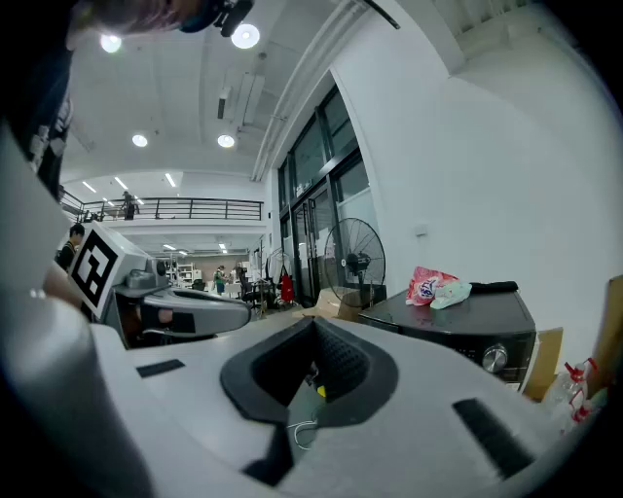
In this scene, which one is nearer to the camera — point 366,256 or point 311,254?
point 366,256

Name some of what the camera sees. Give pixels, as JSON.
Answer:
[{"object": "washer", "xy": [458, 321]}]

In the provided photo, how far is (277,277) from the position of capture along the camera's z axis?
11.232 feet

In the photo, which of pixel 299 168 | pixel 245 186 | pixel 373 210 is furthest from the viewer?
pixel 245 186

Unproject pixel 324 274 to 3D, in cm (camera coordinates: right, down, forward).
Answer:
(21.7, 57.1, 266.5)

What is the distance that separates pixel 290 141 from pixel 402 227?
422.7 centimetres

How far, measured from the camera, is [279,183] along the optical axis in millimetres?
4852

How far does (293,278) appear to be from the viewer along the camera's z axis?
142.36 inches

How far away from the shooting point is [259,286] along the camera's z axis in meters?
3.30

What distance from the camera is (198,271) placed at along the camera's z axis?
4.39 metres

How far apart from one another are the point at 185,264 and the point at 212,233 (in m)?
1.67

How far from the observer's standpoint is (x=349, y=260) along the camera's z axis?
1.25 meters

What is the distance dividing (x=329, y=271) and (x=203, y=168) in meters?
5.62

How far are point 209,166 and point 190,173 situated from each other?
74.7cm

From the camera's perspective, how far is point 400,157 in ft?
3.49

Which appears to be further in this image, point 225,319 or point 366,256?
point 366,256

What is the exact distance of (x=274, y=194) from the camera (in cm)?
477.5

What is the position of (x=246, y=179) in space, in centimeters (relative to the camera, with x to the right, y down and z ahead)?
(-255.4, -249.8, 509.2)
